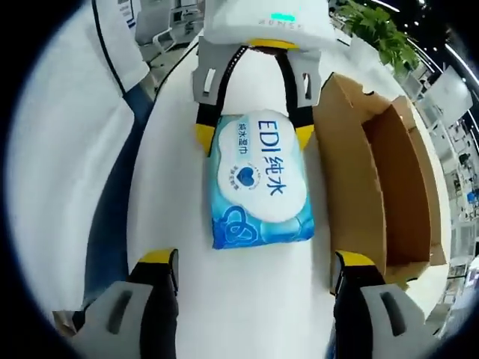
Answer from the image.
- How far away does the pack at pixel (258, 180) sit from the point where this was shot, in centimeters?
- 12.4 centimeters
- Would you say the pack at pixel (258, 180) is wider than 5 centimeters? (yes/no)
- Yes
